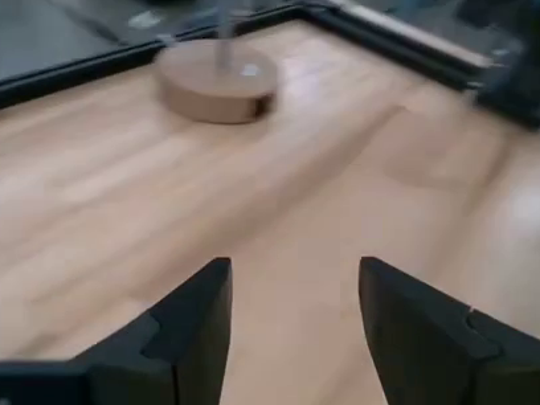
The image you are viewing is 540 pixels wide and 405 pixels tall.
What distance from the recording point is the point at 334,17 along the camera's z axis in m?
0.708

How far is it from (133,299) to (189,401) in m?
0.230

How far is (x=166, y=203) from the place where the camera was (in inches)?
13.83

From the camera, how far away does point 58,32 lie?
241.4 cm

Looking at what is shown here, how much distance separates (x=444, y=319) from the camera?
0.072m

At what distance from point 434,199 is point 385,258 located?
10.9 centimetres

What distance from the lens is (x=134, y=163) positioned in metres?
0.381

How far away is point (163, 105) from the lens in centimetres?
45.9

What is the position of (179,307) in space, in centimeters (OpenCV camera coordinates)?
(-1.6, 1.9, 7.6)

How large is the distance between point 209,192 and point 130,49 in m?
0.247

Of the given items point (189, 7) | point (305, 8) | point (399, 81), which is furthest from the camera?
point (189, 7)

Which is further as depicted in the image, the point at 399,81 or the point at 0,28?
the point at 0,28

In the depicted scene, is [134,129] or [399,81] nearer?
[134,129]

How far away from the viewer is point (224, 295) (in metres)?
0.089

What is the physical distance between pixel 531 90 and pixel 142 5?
286.8cm

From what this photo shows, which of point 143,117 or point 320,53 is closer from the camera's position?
point 143,117

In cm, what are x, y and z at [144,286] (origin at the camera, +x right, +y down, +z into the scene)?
(-8.6, 5.7, 28.9)

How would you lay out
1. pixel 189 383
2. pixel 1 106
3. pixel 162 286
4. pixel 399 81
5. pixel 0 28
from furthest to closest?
pixel 0 28, pixel 399 81, pixel 1 106, pixel 162 286, pixel 189 383

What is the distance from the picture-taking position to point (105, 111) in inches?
16.93

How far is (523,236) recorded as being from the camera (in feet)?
1.326

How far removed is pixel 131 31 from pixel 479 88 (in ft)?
8.009

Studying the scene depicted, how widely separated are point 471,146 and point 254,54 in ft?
0.913

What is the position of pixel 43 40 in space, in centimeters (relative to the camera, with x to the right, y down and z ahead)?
(-125.4, -89.5, 232.1)
